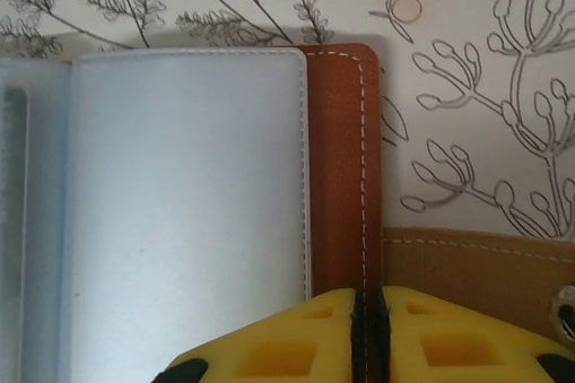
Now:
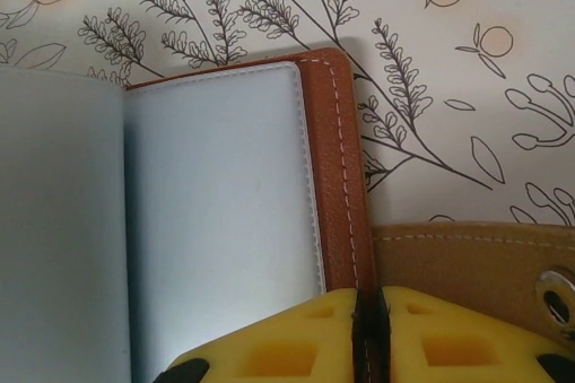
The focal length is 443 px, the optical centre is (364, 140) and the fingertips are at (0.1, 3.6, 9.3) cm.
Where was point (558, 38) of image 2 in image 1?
[461, 9]
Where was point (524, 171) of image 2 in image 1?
[426, 129]
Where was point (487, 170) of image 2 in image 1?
[393, 127]
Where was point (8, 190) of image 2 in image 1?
out of view
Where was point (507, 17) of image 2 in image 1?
out of view
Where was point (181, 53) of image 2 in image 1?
[96, 4]
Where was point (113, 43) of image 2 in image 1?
out of view
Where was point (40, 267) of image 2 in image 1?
out of view
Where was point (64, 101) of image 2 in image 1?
out of view
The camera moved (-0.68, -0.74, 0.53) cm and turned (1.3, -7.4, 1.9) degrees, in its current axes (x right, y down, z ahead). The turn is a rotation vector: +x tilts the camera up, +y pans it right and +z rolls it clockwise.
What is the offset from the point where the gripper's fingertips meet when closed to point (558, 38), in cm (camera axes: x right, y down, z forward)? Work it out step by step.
Match in image 1: (461, 9)
Lens distortion: small
Corrected for the turn = (461, 9) rotated by (-1.3, 7.4, -1.9) degrees = (518, 11)
Parallax in x = 518 - 558 = -40 px
Pixels from centre = 518 - 364 = 154 px
Depth = (focal length * move right - pixels from centre * move ahead) / parallax = (443 * (-0.68) - 154 * 0.53) / (-40) = (-301.24 - 81.62) / (-40) = -382.86 / (-40) = 9.6 cm
Right of the camera = (x - centre x) * depth / focal length = (558 - 364) * 9.6 / 443 = 4.2 cm
Down from the camera = (y - centre y) * depth / focal length = (38 - 140) * 9.6 / 443 = -2.2 cm
From the fingertips = (right, down, depth) - fingertips = (4.2, -2.2, 9.6) - (0.1, 3.6, 9.3) = (4.1, -5.8, 0.3) cm
Would the fingertips close on that exact spot? no
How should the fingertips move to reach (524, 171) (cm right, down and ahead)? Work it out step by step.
Match in image 1: (426, 129)
Lens distortion: small
Corrected for the turn = (426, 129) rotated by (-1.3, 7.4, -1.9) degrees = (485, 136)
Parallax in x = 485 - 524 = -39 px
Pixels from centre = 485 - 364 = 121 px
Depth = (focal length * move right - pixels from centre * move ahead) / parallax = (443 * (-0.68) - 121 * 0.53) / (-39) = (-301.24 - 64.13) / (-39) = -365.37 / (-39) = 9.4 cm
Right of the camera = (x - centre x) * depth / focal length = (524 - 364) * 9.4 / 443 = 3.4 cm
Down from the camera = (y - centre y) * depth / focal length = (171 - 140) * 9.4 / 443 = 0.7 cm
From the fingertips = (right, down, depth) - fingertips = (3.4, 0.7, 9.4) - (0.1, 3.6, 9.3) = (3.3, -2.9, 0.1) cm
Would the fingertips close on that exact spot? no
